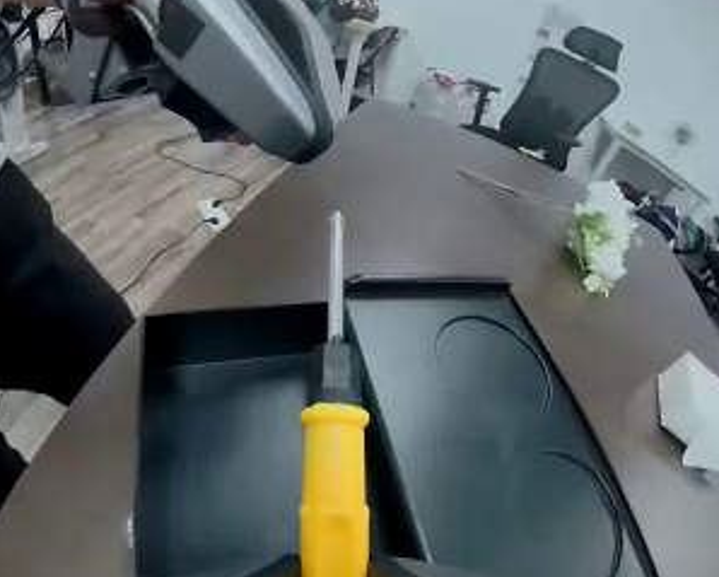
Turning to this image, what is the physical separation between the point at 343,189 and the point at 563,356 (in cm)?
32.7

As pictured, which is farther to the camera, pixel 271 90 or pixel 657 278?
pixel 657 278

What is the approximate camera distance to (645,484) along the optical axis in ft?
0.860

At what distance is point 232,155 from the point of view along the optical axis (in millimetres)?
2223

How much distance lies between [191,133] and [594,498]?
2.815 metres

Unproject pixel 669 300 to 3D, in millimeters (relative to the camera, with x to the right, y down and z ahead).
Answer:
(545, -7, 546)

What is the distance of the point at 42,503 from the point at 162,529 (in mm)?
84

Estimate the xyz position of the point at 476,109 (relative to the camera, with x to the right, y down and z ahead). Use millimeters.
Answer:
(654, -1029, 2028)

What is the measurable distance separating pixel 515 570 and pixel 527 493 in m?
0.042

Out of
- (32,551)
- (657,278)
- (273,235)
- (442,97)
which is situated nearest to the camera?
(32,551)

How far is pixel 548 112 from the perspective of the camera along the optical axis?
187.4 cm

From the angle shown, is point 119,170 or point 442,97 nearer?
point 119,170

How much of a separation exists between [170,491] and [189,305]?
0.155 meters

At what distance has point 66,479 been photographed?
0.163m

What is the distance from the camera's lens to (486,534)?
5.52 inches

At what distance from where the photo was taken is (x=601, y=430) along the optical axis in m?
0.295

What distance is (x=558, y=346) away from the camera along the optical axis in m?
0.364

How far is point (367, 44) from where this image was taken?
2.419 m

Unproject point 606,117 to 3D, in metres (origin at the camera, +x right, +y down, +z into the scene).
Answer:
(1.755, -1.312, 2.369)

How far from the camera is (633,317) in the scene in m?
0.461

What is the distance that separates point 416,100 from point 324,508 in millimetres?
3216

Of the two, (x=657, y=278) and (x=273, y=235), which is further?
(x=657, y=278)

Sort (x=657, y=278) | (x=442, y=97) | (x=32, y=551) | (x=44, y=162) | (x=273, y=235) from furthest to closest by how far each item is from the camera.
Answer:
1. (x=442, y=97)
2. (x=44, y=162)
3. (x=657, y=278)
4. (x=273, y=235)
5. (x=32, y=551)
